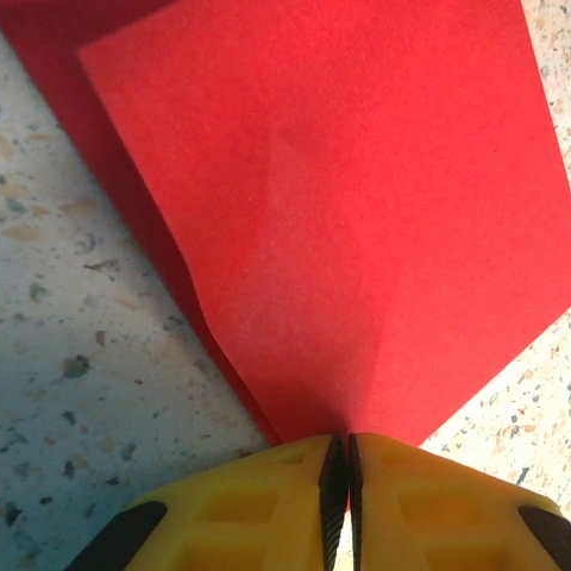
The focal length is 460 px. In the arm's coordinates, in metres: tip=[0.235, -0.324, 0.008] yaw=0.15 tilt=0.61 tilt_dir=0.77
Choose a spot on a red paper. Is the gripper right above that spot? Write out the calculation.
Red paper: pixel (349, 161)
Going straight down, the gripper lands at: (340, 455)
Offset right in the image ≈ 0.001 m
Offset up in the image ≈ 0.058 m
Image right, in the arm's axes = (cos(yaw), sin(yaw)) = (cos(0.15), sin(0.15)) = (0.989, 0.149)
Image up, in the arm's axes = (-sin(yaw), cos(yaw)) = (-0.149, 0.989)
Move = offset right × image right + offset up × image up = 0.001 × (0.989, 0.149) + 0.058 × (-0.149, 0.989) = (-0.008, 0.058) m
Target = tip + move = (0.235, -0.324) + (-0.008, 0.058) = (0.227, -0.266) m
Length of the move = √((-0.008)² + 0.058²) = 0.059 m
Lined up (within 0.02 m)? 0.059 ≥ 0.02, so no
